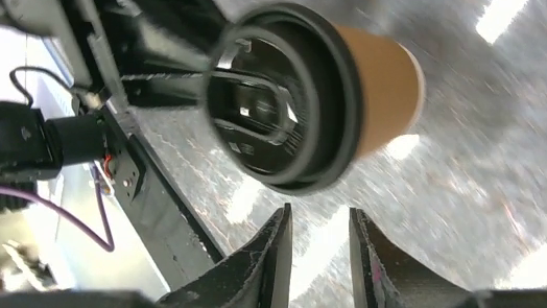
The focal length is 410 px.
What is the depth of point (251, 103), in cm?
16.8
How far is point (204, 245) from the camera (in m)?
0.45
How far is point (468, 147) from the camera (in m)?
0.23
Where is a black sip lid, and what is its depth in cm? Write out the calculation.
Location: (282, 96)
Edges: (238, 22), (337, 179)
Size in pixels = √((337 - 238)² + (179 - 22)²) = 186 px
Real size ≈ 7.3 cm
Distance = focal length · real size / size in pixels = 410 · 7.3 / 186 = 16.1 cm
